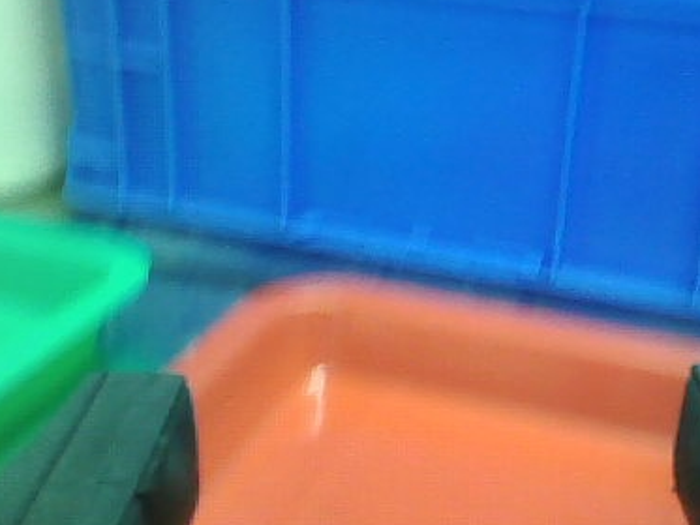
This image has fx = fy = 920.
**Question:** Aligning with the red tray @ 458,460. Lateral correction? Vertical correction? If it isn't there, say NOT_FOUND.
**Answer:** 0.7 cm right, 12.6 cm down

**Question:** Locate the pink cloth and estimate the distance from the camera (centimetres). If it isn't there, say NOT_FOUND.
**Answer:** NOT_FOUND

